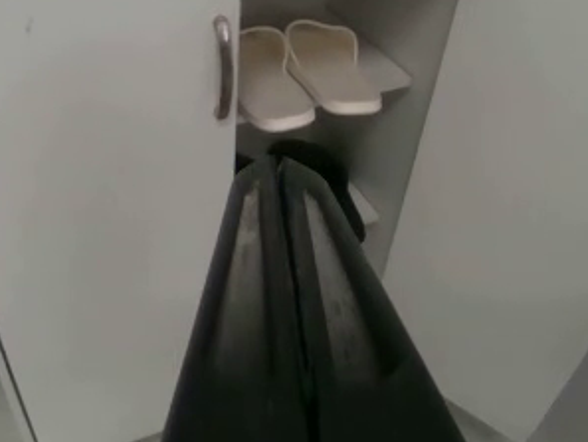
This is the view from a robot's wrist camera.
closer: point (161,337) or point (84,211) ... Point (84,211).
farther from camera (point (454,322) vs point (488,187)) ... Point (454,322).
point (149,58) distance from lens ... 19.3 in.
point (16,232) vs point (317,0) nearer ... Point (16,232).
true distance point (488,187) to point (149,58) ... 16.3 in.
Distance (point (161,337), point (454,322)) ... 15.1 in.
